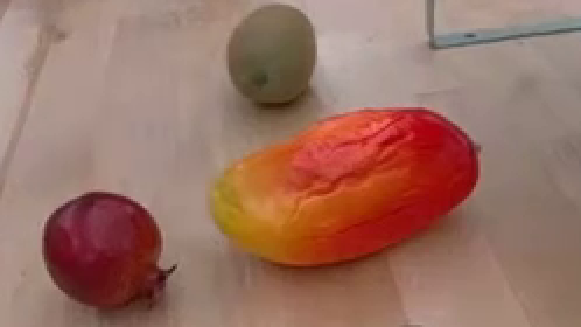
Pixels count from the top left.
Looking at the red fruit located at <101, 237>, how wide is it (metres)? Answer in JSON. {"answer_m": 0.047}
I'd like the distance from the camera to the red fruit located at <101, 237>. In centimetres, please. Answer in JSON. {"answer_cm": 30.5}
